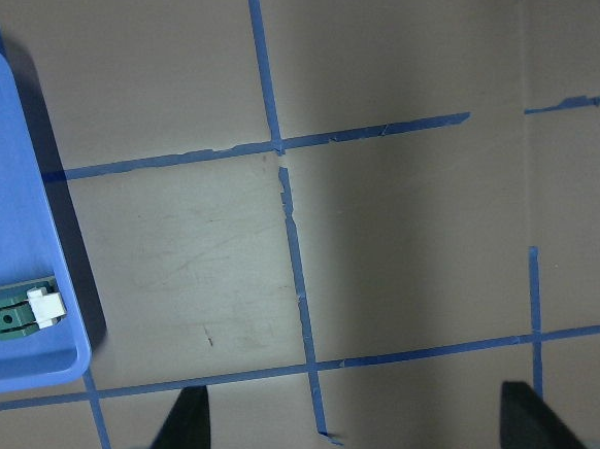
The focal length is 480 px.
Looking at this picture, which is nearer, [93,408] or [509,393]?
[509,393]

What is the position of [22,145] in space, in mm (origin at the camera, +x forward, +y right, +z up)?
(442, -253, 72)

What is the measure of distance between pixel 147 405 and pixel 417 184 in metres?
0.38

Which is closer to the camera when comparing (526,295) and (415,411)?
(526,295)

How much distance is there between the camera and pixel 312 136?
460 millimetres

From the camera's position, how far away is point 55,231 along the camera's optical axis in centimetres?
46.0

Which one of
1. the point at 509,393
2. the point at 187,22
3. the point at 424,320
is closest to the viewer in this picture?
the point at 509,393

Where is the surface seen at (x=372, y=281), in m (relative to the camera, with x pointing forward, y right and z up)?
(0.494, 0.075, -0.059)

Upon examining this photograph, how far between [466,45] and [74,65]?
0.36 m

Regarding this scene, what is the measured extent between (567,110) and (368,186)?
0.666 feet

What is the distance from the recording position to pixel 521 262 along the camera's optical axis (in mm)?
486

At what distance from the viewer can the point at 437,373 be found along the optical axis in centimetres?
51.7

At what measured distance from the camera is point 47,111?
460mm

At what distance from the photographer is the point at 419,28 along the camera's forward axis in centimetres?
43.6

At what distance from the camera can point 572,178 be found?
1.525 feet

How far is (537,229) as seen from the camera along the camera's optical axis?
477 mm

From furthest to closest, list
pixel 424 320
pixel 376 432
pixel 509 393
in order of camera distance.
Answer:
1. pixel 376 432
2. pixel 424 320
3. pixel 509 393

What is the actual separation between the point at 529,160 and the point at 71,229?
0.46m

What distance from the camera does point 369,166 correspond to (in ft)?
1.53

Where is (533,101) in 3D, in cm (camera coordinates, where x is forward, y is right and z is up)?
(44.9, 22.3, 11.8)

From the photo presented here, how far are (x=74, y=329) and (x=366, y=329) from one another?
29.4 cm

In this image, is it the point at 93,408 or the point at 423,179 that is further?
the point at 93,408

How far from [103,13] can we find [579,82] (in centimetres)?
44.7
